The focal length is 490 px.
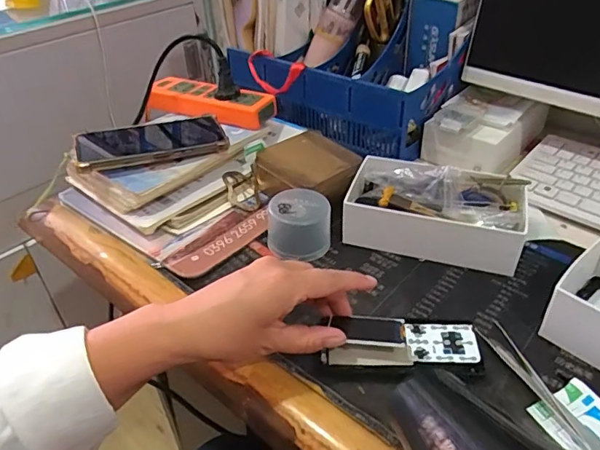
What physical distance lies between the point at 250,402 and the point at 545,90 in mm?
470

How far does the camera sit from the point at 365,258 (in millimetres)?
487

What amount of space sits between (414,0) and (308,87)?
179mm

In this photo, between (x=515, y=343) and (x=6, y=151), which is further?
(x=6, y=151)

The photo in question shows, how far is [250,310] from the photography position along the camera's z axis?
0.334 m

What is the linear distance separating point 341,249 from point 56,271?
754 mm

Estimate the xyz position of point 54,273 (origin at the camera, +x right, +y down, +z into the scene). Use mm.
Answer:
(-509, 101, 1017)

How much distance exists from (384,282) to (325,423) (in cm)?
15.2

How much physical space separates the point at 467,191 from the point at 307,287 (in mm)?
241

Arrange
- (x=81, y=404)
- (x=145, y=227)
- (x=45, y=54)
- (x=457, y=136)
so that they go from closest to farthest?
1. (x=81, y=404)
2. (x=145, y=227)
3. (x=457, y=136)
4. (x=45, y=54)

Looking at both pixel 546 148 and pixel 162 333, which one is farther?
pixel 546 148

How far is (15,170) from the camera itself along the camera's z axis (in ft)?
2.937

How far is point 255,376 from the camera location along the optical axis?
38.9cm

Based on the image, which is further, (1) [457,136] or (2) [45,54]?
(2) [45,54]

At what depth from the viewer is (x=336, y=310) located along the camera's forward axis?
1.322 feet

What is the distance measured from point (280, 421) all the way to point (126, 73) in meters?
0.820

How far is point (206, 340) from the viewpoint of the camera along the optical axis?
1.090 ft

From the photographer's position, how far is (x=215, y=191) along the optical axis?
0.556m

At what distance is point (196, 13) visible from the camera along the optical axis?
3.497 feet

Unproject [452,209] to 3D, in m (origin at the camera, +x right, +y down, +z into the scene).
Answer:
(0.149, -0.015, 0.478)

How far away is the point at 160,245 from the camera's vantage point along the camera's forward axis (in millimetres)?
502

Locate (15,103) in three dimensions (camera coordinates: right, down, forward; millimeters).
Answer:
(-500, -214, 859)

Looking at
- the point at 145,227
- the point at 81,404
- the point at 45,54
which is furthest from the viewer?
the point at 45,54
